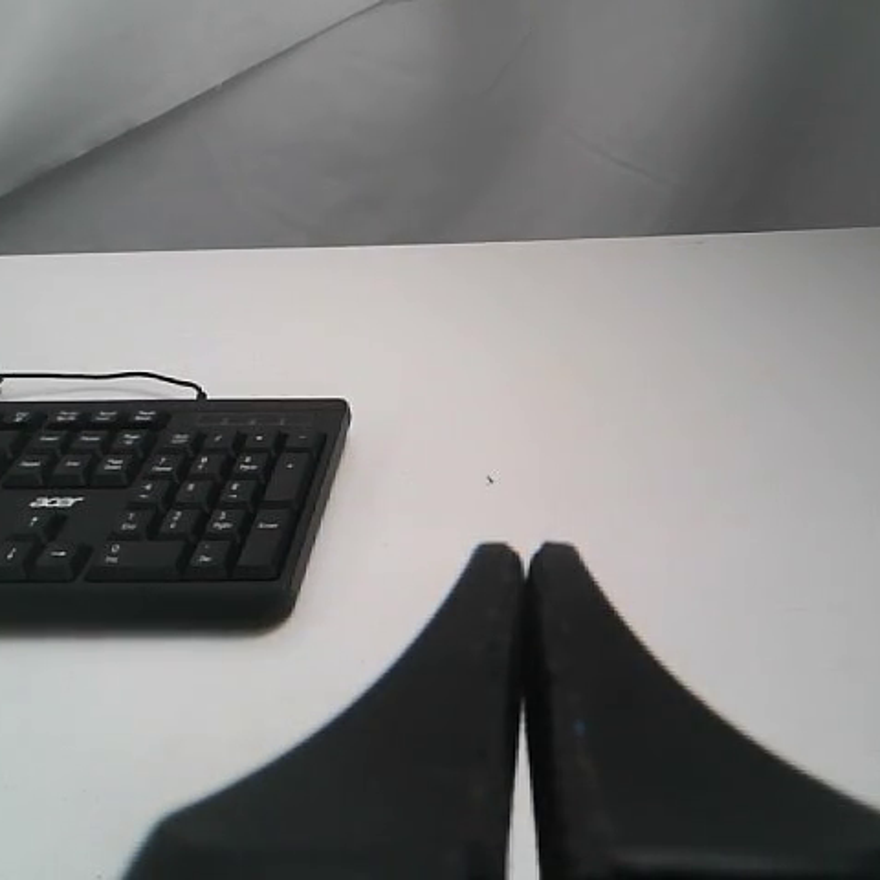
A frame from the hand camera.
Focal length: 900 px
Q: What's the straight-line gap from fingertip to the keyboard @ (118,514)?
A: The gap between the jaw tips and the keyboard @ (118,514) is about 32.1 centimeters.
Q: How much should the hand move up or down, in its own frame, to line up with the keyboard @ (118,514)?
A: The gripper's vertical error to the keyboard @ (118,514), expressed in its own frame, is 10.8 centimeters down.
